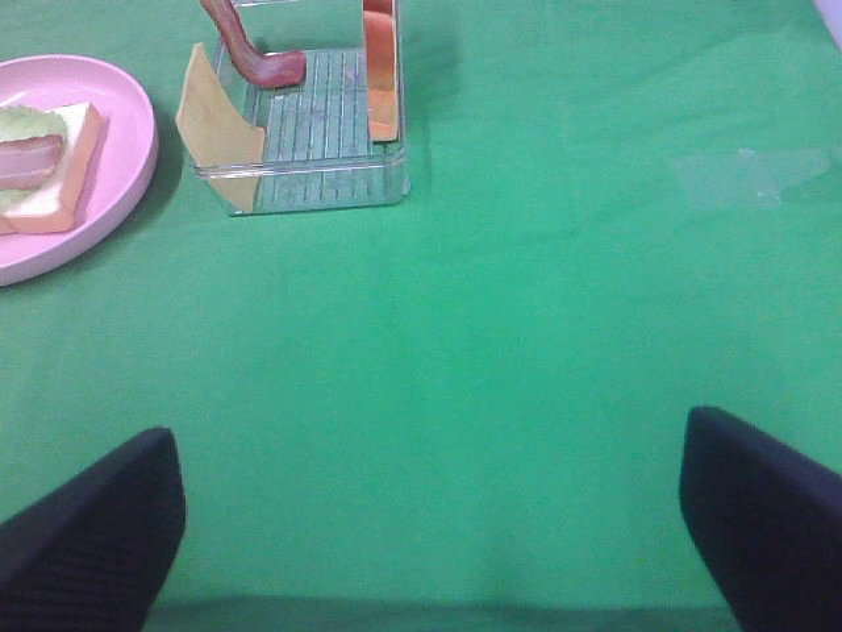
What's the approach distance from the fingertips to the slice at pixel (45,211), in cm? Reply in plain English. About 31.4 centimeters, forward only.
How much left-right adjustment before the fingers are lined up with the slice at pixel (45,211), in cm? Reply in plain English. Best guess: 23.1 centimeters to the left.
